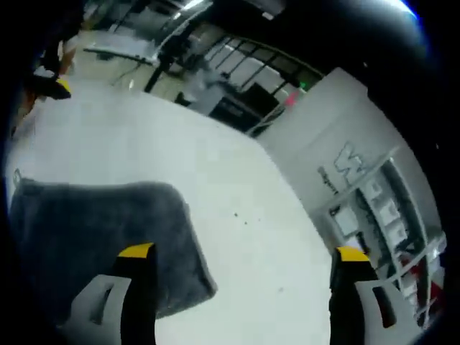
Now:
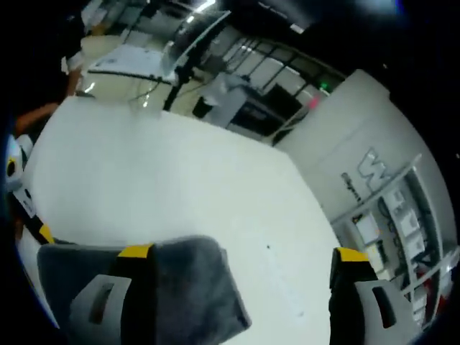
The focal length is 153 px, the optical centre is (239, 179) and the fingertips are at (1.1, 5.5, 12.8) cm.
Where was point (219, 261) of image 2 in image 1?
[179, 210]
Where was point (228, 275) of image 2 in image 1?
[188, 229]
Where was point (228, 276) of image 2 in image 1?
[188, 229]
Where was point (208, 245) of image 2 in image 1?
[169, 192]
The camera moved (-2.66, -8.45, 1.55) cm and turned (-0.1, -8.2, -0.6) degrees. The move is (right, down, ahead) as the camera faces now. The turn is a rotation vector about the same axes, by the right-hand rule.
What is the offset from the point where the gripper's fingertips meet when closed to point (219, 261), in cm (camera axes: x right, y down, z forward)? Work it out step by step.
In image 1: (179, 210)
Lens distortion: too large to triangulate
Depth ~ 21.4 cm
Right of the camera ~ -3.1 cm
Down from the camera ~ 13.0 cm
Offset = (right, down, depth) - fingertips = (-3.1, 13.0, 21.4) - (1.1, 5.5, 12.8) = (-4.2, 7.5, 8.6) cm
Between the fingers? no
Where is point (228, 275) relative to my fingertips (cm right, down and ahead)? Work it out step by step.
In image 1: (188, 229)
Lens distortion: too large to triangulate
Depth ~ 21.0 cm
Right of the camera ~ -1.8 cm
Down from the camera ~ 15.5 cm
Offset = (right, down, depth) - fingertips = (-1.8, 15.5, 21.0) - (1.1, 5.5, 12.8) = (-2.9, 10.0, 8.2) cm
Between the fingers? no
